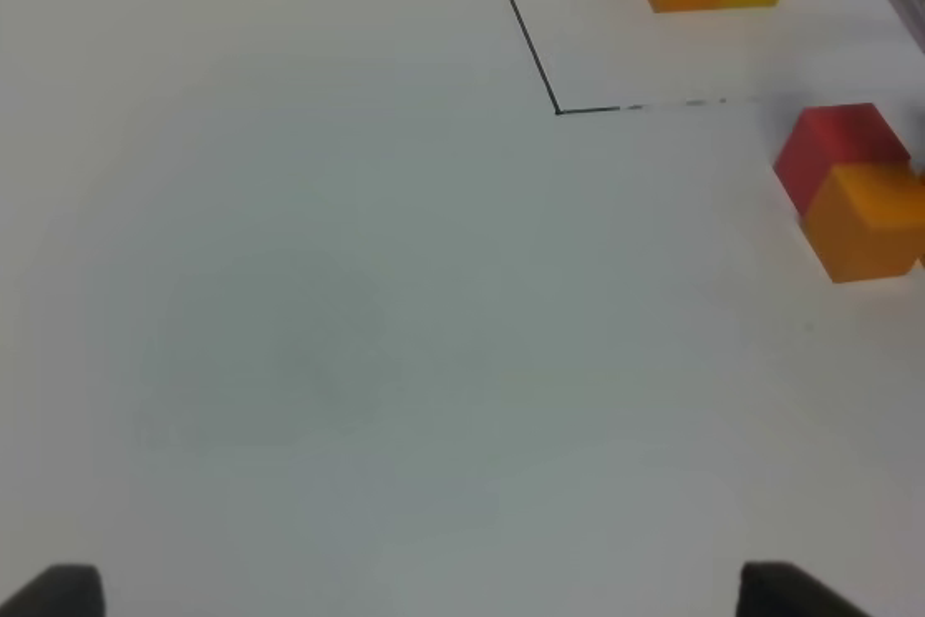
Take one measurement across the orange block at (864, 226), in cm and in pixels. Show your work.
Physical size ≈ 5.3 cm
Endpoints: (864, 165), (864, 279)
Size in pixels = 279 - 165 = 114 px
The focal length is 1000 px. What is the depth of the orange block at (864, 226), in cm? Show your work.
Depth = focal length · physical size / size in pixels = 1000 · 5.3 / 114 = 46.5 cm
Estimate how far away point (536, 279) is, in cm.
47.1
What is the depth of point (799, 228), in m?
0.500
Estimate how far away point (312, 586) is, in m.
0.373
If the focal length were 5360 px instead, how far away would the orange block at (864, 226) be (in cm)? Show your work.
Depth = focal length · physical size / size in pixels = 5360 · 5.3 / 114 = 249.2 cm
